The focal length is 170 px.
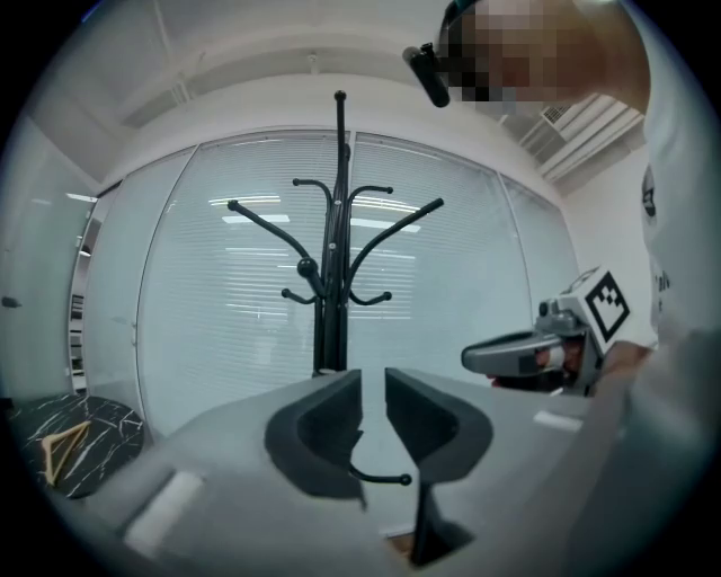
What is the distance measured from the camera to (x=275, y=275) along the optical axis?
657mm

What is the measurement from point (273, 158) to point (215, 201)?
15.74 inches

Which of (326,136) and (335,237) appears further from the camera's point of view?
(326,136)

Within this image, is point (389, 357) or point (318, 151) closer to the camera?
point (389, 357)

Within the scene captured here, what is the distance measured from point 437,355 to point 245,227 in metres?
1.06

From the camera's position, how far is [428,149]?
0.92 metres

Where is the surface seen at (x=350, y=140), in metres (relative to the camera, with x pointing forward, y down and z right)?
(0.843, -0.898, -0.073)

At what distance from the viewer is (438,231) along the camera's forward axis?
2.638 feet

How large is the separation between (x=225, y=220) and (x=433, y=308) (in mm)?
1075

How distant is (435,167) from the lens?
90.2cm

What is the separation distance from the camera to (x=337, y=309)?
26.7 cm

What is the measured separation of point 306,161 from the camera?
2.575 feet

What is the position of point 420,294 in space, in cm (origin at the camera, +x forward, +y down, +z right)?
(72.7, 3.2, 25.5)

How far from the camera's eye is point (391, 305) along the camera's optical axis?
70.2 centimetres

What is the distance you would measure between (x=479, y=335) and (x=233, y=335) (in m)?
1.12

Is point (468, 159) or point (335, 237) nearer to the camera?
point (335, 237)

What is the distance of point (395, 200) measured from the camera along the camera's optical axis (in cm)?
80.4

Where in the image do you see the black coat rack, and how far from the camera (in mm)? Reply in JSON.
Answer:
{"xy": [336, 241], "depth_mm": 291}
